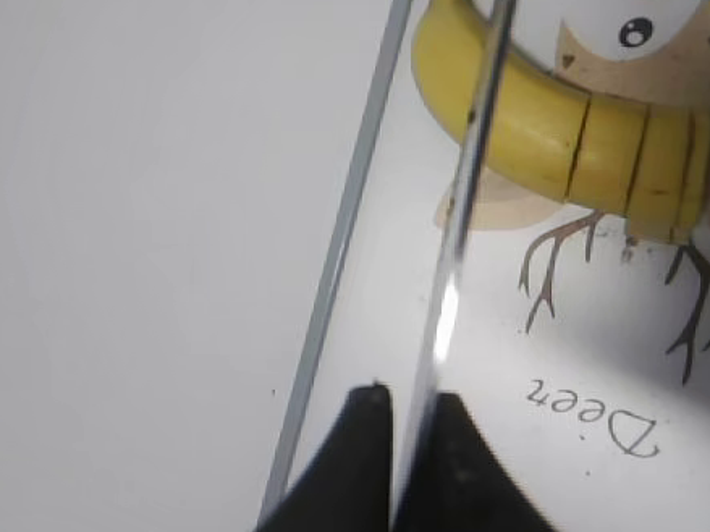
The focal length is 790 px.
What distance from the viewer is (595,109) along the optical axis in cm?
23.4

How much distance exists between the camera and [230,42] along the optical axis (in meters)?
0.322

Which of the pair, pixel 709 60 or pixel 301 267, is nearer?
pixel 709 60

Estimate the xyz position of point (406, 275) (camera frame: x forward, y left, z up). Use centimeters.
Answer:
(29.1, -1.9, -0.4)

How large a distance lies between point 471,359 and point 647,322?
6.2 cm

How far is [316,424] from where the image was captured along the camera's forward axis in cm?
30.7

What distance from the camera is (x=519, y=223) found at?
0.274 metres

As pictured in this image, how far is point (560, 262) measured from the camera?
26.9 centimetres

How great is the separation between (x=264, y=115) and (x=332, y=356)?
0.325 feet

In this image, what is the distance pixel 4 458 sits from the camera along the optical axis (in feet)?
1.219

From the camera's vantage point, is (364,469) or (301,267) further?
(301,267)

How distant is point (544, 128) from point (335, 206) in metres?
0.093

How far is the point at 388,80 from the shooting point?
0.291m

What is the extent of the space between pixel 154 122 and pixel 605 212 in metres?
0.191

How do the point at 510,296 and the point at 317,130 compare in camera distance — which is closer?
the point at 510,296

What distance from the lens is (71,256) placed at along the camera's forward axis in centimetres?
35.5

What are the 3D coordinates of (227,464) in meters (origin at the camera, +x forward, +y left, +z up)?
(0.325, 0.051, -0.080)

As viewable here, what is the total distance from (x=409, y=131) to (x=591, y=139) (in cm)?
7.5

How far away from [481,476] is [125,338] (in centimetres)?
27.8

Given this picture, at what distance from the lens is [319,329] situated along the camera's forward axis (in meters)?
0.306

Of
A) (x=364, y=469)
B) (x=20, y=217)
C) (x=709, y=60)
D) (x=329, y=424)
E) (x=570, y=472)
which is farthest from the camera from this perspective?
(x=20, y=217)

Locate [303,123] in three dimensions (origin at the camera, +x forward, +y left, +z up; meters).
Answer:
(0.309, 0.020, 0.056)

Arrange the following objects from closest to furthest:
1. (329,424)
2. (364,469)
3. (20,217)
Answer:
(364,469) → (329,424) → (20,217)
